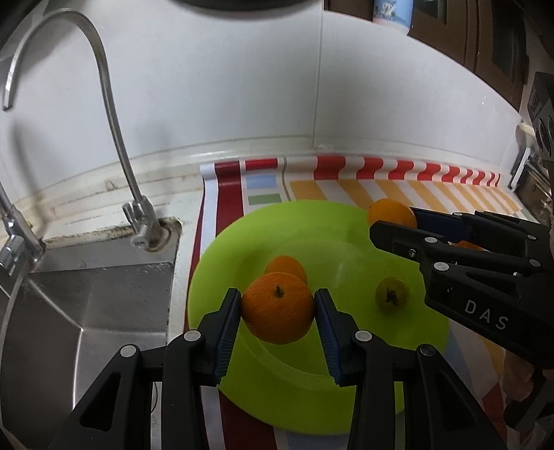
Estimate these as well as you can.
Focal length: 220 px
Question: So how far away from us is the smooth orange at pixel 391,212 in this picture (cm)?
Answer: 14 centimeters.

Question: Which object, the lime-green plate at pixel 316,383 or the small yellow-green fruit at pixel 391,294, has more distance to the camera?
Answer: The small yellow-green fruit is deeper.

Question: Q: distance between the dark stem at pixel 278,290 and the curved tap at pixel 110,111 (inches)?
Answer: 8 inches

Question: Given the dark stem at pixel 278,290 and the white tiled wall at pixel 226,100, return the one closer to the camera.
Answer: The dark stem is nearer.

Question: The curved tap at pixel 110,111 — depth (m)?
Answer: The curved tap at pixel 110,111 sits about 0.13 meters away.

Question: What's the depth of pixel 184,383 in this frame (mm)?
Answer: Maybe 48 millimeters.

